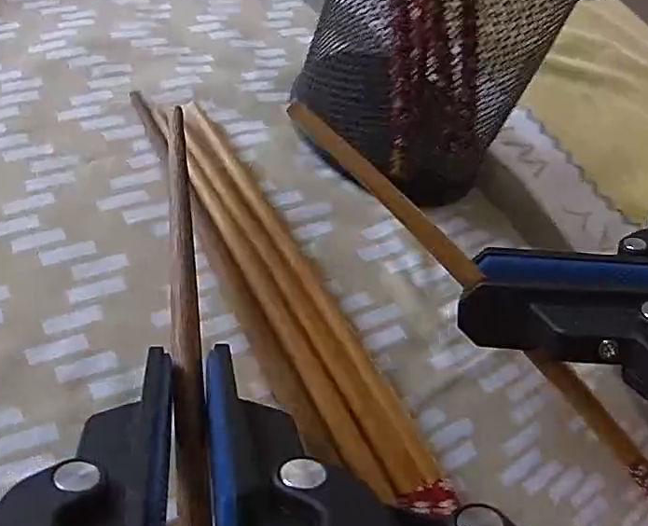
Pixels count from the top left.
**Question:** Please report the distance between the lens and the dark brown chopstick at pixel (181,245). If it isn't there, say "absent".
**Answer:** around 149 mm

